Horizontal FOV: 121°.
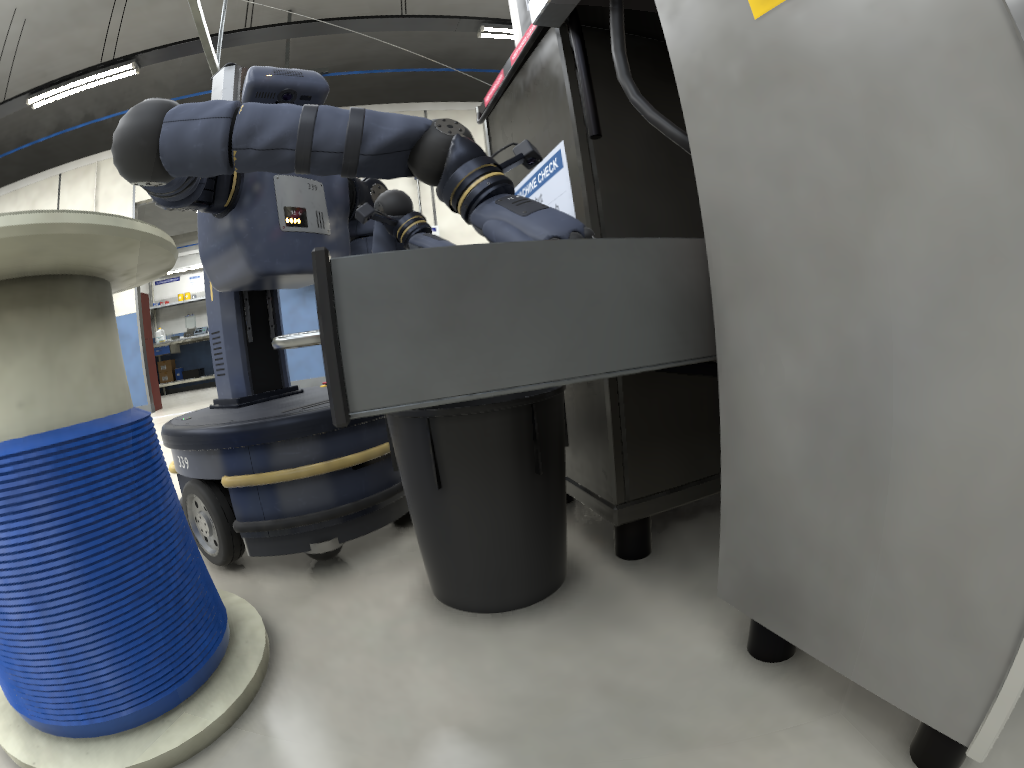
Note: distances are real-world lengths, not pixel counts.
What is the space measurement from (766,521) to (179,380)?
27.674 feet

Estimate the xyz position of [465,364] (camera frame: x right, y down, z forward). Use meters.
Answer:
(-0.033, -0.014, 0.345)

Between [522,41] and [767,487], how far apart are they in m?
0.687

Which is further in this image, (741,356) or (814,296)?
(741,356)

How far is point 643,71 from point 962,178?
21.47 inches

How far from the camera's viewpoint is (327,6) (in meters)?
3.891

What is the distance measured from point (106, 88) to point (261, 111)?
6.907 metres

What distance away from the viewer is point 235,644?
1.500 feet

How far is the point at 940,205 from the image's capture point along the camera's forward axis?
0.572 ft

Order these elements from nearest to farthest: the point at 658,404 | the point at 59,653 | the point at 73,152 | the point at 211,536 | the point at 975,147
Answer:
the point at 975,147 → the point at 59,653 → the point at 658,404 → the point at 211,536 → the point at 73,152

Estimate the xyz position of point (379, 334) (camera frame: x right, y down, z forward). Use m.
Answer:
(-0.091, -0.034, 0.324)

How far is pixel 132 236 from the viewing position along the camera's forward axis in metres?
0.333

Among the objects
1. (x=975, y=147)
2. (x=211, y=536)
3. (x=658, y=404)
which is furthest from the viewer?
(x=211, y=536)

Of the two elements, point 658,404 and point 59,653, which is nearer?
point 59,653

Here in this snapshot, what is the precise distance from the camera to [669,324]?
0.397 metres

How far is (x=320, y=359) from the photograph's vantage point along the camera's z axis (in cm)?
434.5

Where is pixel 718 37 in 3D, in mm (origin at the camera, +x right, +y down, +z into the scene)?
(163, -274, 291)

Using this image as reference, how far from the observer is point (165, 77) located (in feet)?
13.603

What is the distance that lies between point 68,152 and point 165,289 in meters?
3.025

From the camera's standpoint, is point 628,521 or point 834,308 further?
point 628,521

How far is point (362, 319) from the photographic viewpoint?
0.320m

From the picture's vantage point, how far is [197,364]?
22.940 feet

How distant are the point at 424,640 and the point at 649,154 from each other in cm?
68.4
